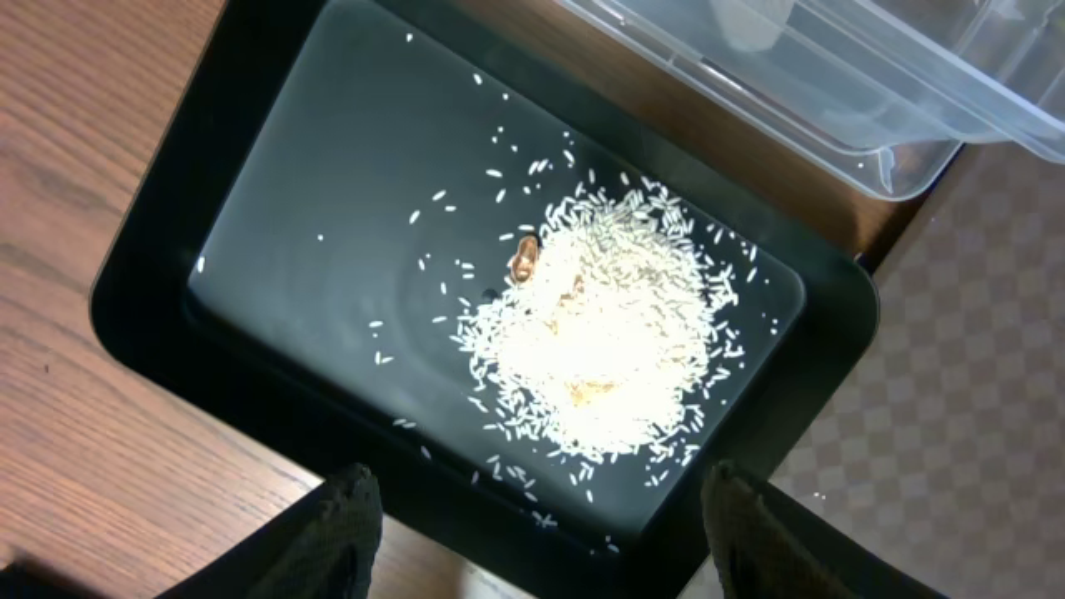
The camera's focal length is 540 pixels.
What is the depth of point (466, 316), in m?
0.248
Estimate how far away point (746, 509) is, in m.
0.079
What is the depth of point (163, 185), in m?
0.210
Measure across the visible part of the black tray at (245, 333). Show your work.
Actual size ≈ 27.0 cm
Opposite edges: (175, 120), (773, 466)
Size in pixels = √((773 - 175)² + (466 - 120)²) = 691 px
